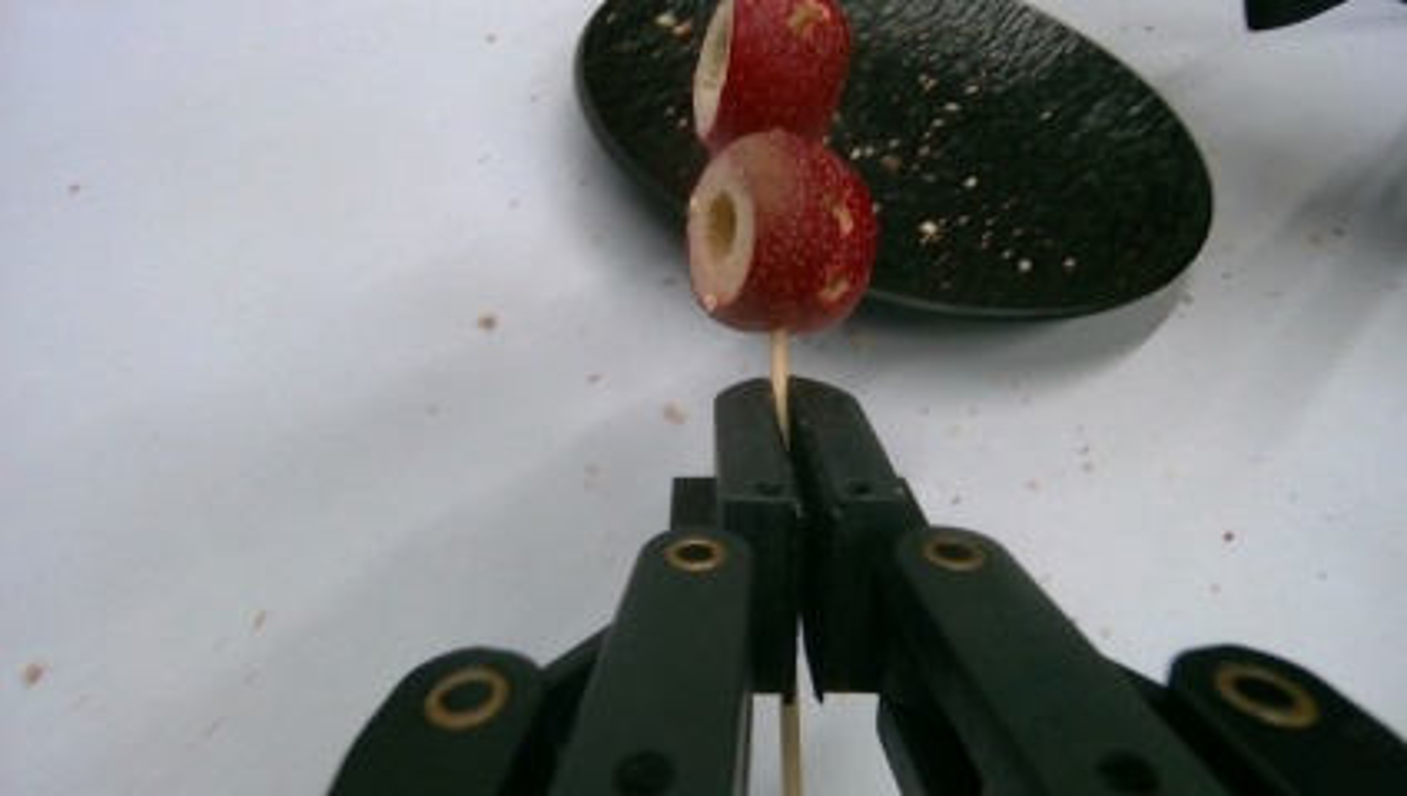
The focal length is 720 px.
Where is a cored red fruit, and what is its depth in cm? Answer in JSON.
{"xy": [778, 203], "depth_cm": 8.2}
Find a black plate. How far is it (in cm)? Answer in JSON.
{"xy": [1023, 157], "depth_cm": 24.6}
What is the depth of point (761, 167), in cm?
8.4
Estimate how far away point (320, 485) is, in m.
0.15
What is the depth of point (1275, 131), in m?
0.30
